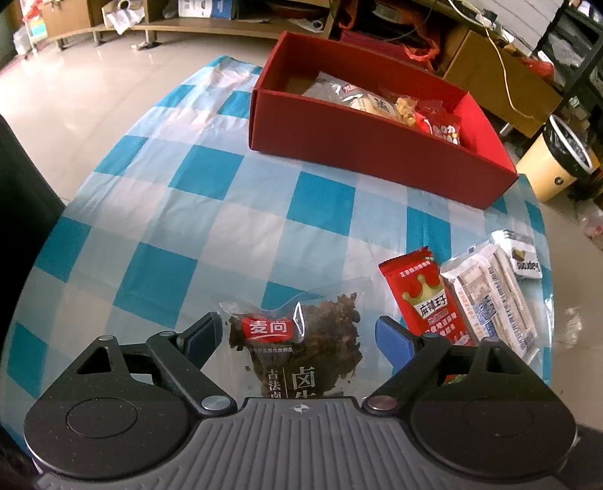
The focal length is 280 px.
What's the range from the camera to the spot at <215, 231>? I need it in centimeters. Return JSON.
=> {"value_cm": 21.7}
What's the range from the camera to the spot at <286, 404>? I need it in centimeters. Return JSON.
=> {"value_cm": 5.8}
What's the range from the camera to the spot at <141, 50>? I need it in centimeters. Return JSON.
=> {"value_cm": 77.8}
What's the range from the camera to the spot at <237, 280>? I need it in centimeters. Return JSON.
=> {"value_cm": 20.5}
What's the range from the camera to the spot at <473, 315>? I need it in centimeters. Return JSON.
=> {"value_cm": 21.1}
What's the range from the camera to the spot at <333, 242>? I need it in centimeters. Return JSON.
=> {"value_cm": 23.1}
